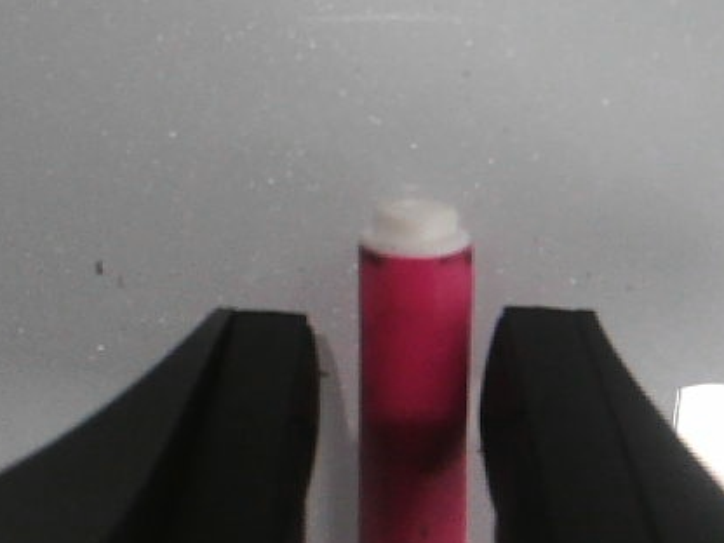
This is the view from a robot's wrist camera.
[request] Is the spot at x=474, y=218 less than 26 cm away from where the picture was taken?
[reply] yes
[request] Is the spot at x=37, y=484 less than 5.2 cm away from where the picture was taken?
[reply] no
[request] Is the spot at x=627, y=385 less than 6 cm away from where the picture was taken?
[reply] no
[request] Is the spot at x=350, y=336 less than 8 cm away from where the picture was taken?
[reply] no
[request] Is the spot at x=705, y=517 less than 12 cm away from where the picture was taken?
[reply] yes
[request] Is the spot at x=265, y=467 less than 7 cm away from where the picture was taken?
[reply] no
